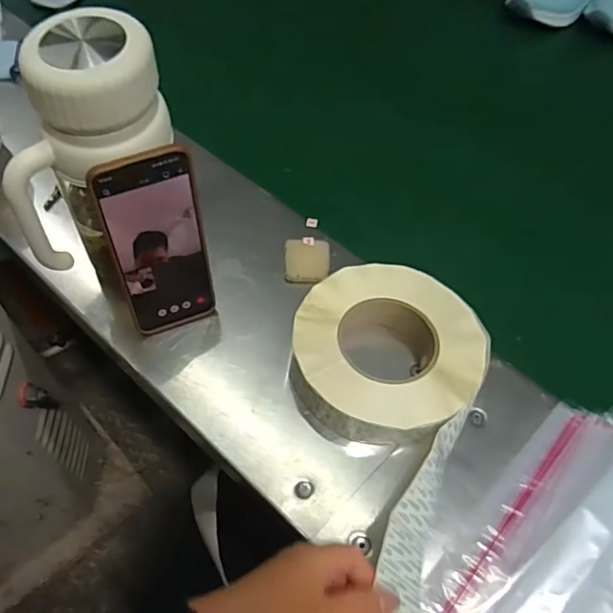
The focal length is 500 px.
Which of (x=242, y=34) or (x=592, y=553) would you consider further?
(x=242, y=34)

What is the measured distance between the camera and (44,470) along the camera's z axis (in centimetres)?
71.9

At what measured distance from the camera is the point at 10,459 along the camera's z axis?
2.064 feet

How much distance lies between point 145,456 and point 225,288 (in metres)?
0.717

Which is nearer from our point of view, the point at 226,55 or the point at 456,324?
the point at 456,324

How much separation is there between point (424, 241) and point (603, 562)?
14.41 inches

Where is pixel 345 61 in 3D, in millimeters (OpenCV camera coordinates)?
(51, -384, 898)

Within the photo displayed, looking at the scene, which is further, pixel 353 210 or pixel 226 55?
pixel 226 55

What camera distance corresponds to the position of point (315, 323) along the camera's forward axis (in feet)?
1.404

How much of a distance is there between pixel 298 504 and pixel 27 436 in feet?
1.587

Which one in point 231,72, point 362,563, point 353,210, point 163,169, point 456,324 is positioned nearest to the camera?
point 362,563

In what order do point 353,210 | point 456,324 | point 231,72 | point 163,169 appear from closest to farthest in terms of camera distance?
point 163,169
point 456,324
point 353,210
point 231,72

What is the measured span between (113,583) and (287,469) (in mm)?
786

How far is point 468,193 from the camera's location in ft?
2.173

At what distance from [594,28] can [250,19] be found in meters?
0.501

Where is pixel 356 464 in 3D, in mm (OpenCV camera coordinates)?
(39, 132, 404)

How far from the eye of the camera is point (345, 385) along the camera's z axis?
1.319 feet

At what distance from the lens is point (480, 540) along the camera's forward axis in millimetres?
375

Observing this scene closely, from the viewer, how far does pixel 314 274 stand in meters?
0.498

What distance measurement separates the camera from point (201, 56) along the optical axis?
0.893m

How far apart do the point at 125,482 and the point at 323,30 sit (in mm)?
924

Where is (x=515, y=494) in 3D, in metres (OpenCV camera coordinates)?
(0.158, 0.150, 0.402)

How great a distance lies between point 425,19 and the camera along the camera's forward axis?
88.5 cm
